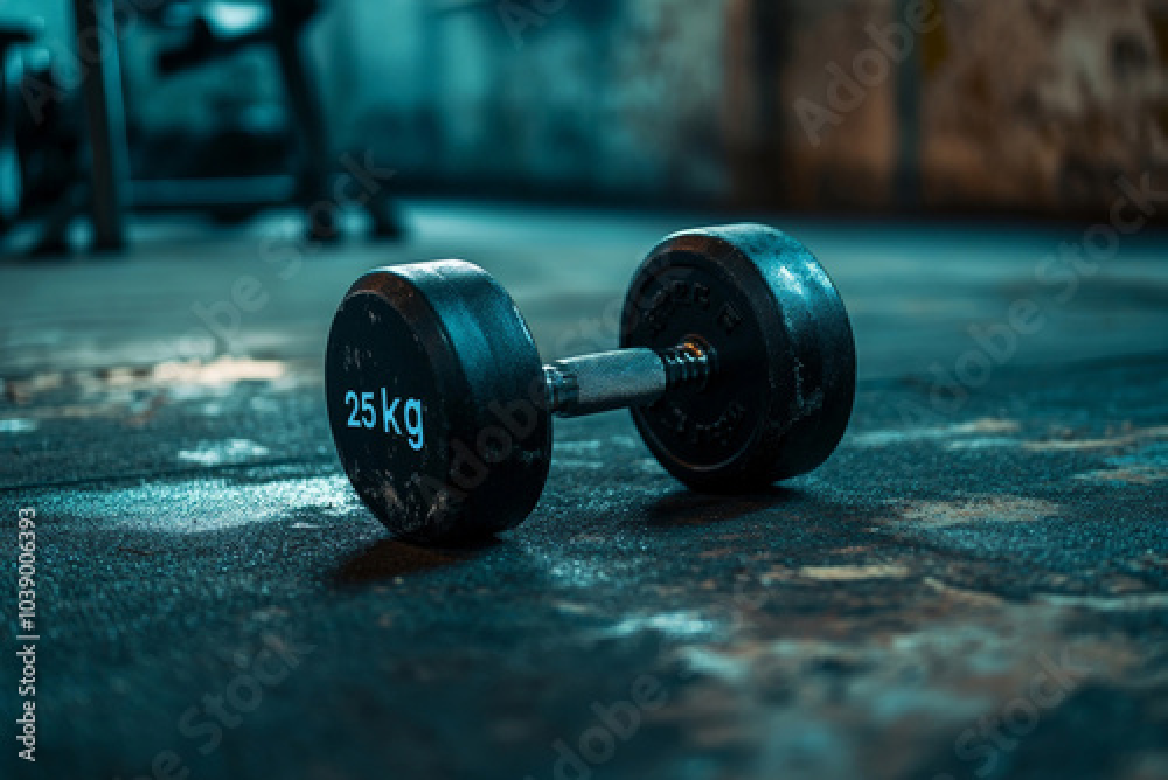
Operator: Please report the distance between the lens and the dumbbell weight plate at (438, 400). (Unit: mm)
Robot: ~1115 mm
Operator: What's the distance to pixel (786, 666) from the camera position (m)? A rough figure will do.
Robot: ~0.98 m
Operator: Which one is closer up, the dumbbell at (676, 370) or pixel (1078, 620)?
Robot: Pixel (1078, 620)
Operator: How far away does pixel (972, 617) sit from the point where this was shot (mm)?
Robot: ~1031 mm
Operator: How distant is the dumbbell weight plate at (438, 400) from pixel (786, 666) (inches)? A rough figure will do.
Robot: ~10 in
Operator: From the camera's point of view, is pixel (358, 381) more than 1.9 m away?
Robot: No
